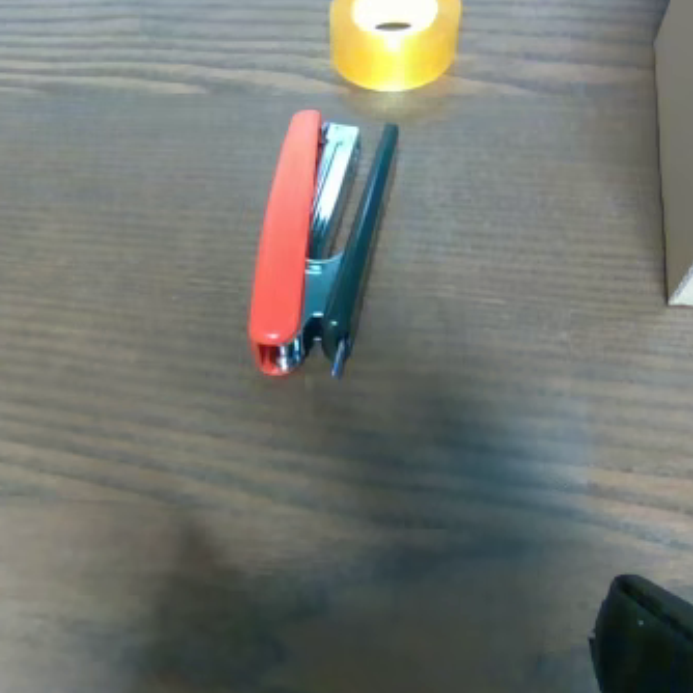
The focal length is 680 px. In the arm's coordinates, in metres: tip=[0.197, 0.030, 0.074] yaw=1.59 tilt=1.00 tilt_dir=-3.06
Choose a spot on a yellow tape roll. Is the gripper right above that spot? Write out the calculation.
Yellow tape roll: pixel (393, 32)
Where the gripper would land: (303, 683)
Gap right in the image ~ 0.039 m
Gap up in the image ~ 0.222 m
Image right, in the arm's axes = (cos(yaw), sin(yaw)) = (cos(1.59), sin(1.59)) = (-0.019, 1.000)
Image up, in the arm's axes = (-sin(yaw), cos(yaw)) = (-1.000, -0.019)
Move = gap right * image right + gap up * image up = 0.039 * (-0.019, 1.000) + 0.222 * (-1.000, -0.019) = (-0.223, 0.035) m
Target = tip + move = (0.197, 0.030) + (-0.223, 0.035) = (-0.026, 0.065) m
Length of the move = sqrt((-0.223)**2 + 0.035**2) = 0.226 m
Lined up (within 0.02 m)? 0.226 >= 0.02, so no
